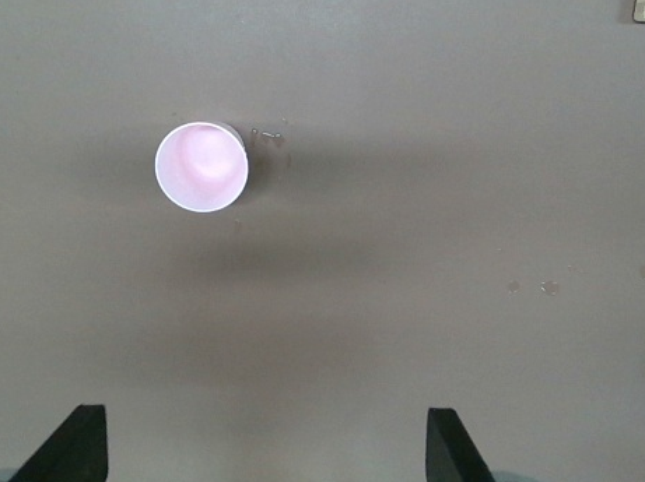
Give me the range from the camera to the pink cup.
From the viewpoint of this photo, the pink cup is 51.8 cm away.
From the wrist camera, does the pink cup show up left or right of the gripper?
To line up with the pink cup, the gripper must shift left.
